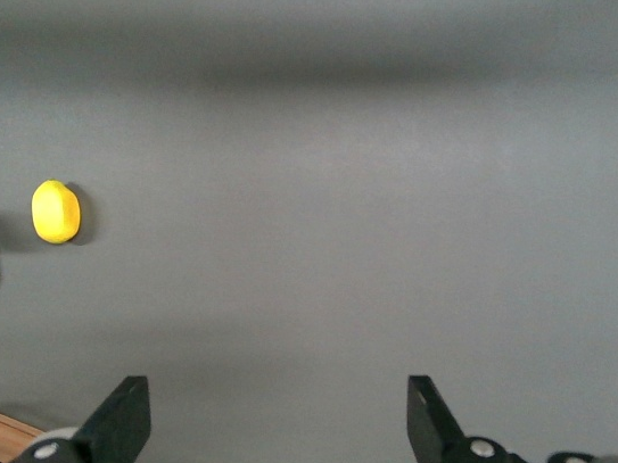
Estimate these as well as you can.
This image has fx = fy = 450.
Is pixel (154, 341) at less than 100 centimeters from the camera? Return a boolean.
true
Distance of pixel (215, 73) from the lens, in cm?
roughly 56.2 centimeters
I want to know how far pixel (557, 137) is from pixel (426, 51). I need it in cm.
roughly 20.0 centimeters
